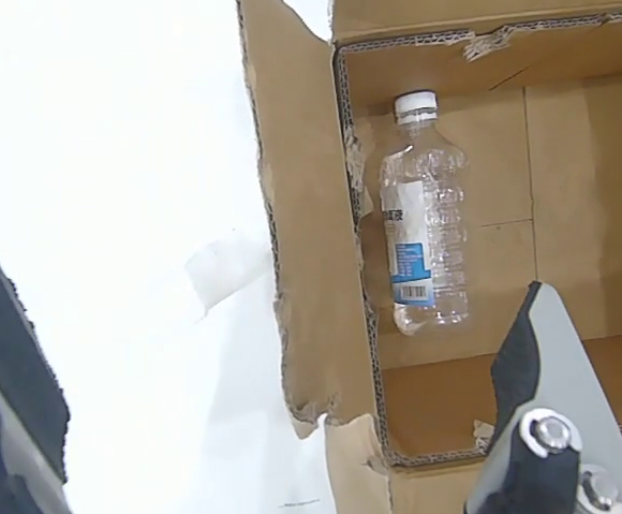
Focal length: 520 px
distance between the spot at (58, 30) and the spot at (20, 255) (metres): 0.188
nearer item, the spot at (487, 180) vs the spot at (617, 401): spot at (617, 401)
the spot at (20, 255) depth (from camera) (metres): 0.408
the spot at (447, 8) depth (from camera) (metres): 0.262
